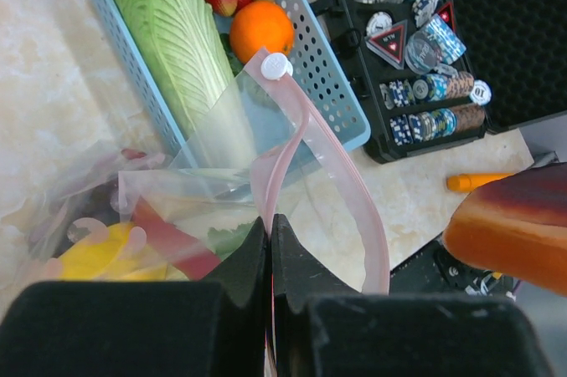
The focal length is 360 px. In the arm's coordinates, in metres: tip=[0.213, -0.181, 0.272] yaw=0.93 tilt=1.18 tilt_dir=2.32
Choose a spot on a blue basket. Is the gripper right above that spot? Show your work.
Blue basket: pixel (319, 76)
Spot straight below the gripper: (170, 255)
Error right in the image ≈ 0.149 m
Error up in the image ≈ 0.213 m
Image right, in the arm's axes = (cos(yaw), sin(yaw)) = (cos(0.93), sin(0.93)) = (0.598, 0.802)
Image up, in the arm's axes = (-sin(yaw), cos(yaw)) = (-0.802, 0.598)
Move = error right × image right + error up × image up = 0.149 × (0.598, 0.802) + 0.213 × (-0.802, 0.598) = (-0.082, 0.247) m
Goal = tip + move = (0.213, -0.181) + (-0.082, 0.247) = (0.131, 0.066) m
Length of the move = √((-0.082)² + 0.247²) = 0.260 m
Lined up (within 0.02 m)? 0.260 ≥ 0.02, so no
